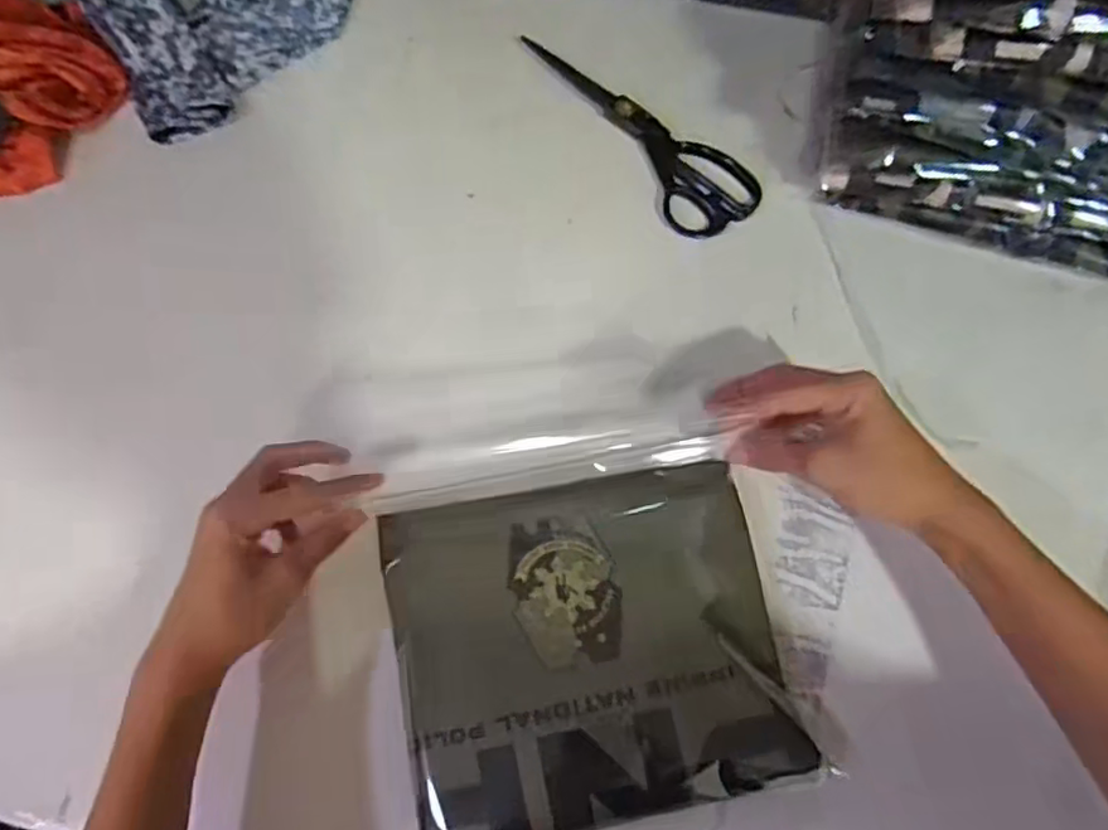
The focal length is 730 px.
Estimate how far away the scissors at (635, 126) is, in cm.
58.0
